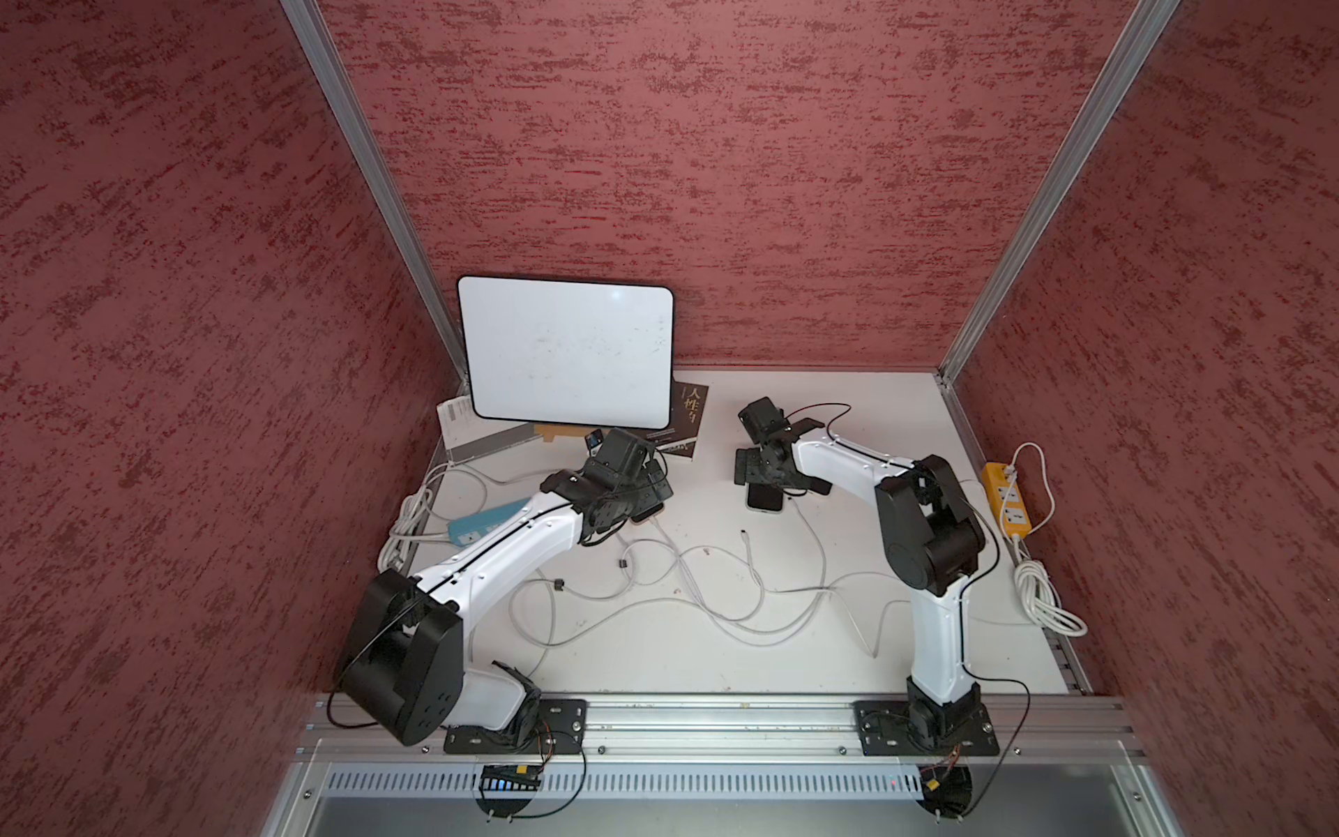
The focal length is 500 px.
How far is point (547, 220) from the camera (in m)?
0.973
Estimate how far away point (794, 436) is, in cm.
73.2
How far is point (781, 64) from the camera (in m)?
0.770
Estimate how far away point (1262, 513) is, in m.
0.593
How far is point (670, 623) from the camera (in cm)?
85.4
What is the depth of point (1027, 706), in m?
0.711
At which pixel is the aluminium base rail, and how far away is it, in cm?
(777, 732), 76.5 cm
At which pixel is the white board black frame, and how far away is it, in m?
(538, 350), 1.007 m
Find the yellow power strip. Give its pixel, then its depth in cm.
(1006, 498), 95.7 cm
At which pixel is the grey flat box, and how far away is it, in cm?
(468, 439), 109.1 cm
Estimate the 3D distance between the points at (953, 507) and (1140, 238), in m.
0.559
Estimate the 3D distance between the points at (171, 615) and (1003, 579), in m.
1.180
